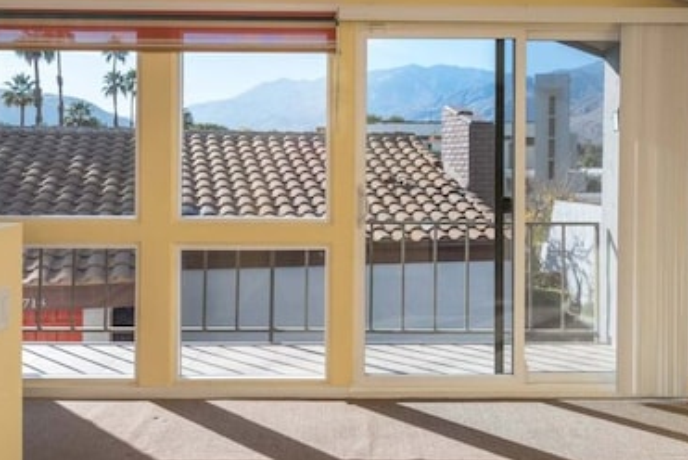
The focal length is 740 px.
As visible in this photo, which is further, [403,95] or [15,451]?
[403,95]

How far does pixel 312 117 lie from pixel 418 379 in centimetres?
150

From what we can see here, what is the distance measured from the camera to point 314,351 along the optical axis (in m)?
4.19

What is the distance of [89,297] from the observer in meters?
4.22

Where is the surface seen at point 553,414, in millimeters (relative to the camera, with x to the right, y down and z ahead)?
(1040, 911, 3663)

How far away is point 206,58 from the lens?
396 cm

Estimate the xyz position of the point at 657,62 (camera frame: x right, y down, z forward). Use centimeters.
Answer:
(162, -86, 366)

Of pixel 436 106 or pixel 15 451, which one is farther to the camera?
pixel 436 106

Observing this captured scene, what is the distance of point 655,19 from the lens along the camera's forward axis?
3.61m

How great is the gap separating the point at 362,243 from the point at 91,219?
1430 millimetres

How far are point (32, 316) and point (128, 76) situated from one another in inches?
57.4

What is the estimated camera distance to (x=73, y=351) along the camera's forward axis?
433cm

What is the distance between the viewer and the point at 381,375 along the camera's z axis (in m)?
4.02

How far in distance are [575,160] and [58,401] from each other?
2.98 meters

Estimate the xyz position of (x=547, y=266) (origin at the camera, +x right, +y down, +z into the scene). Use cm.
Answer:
(111, 20, 397)

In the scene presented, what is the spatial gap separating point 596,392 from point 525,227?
0.94 m

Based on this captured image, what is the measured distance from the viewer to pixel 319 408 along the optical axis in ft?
12.5

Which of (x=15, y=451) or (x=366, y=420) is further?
(x=366, y=420)

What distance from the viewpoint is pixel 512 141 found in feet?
12.7

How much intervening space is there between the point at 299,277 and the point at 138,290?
33.4 inches

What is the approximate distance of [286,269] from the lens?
13.6 feet
